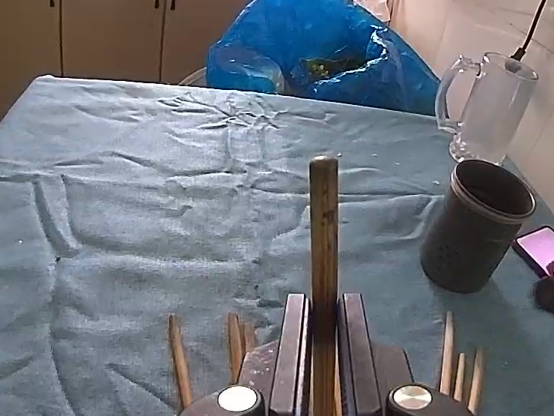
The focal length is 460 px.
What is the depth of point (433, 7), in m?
1.129
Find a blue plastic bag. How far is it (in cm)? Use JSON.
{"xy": [330, 50], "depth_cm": 91.2}
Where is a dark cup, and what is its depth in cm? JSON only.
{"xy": [476, 240], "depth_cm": 38.0}
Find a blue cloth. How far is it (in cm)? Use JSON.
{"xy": [110, 209], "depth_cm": 39.4}
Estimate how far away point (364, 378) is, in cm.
8.7
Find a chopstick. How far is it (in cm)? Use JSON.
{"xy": [172, 321], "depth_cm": 31.5}
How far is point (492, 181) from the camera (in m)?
0.419
